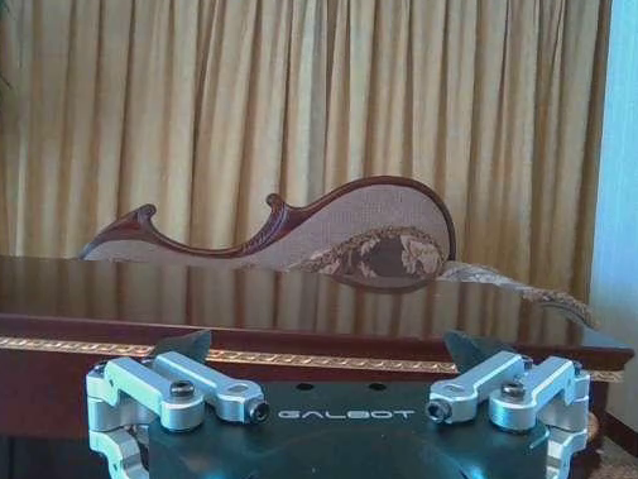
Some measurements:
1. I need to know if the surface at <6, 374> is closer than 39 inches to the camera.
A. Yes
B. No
A
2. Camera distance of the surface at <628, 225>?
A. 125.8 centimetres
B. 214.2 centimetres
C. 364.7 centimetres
B
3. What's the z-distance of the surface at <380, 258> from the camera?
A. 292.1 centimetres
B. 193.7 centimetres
B
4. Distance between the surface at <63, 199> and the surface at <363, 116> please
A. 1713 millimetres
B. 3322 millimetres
A
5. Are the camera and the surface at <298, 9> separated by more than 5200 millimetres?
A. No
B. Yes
A
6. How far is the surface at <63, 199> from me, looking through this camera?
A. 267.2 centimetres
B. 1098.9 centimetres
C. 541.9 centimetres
A
